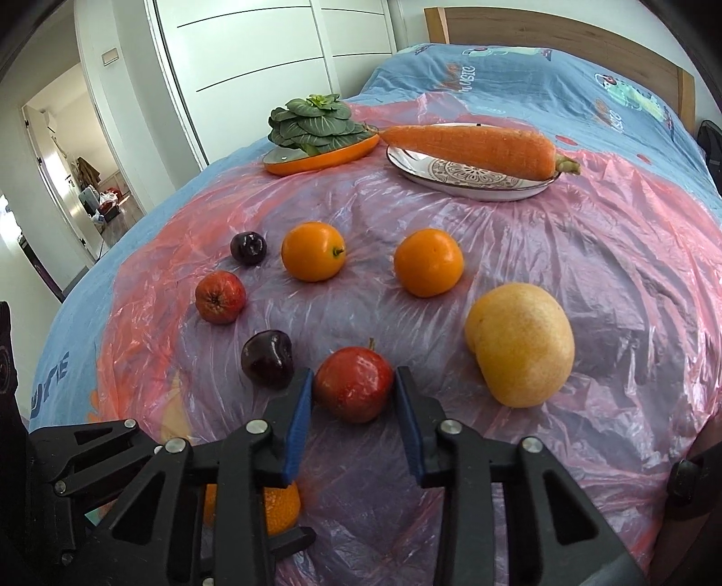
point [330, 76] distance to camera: 97.9 cm
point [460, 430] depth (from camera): 7.5 cm
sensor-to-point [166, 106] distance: 62.2 cm
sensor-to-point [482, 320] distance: 10.0 cm
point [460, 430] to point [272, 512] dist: 7.3 cm
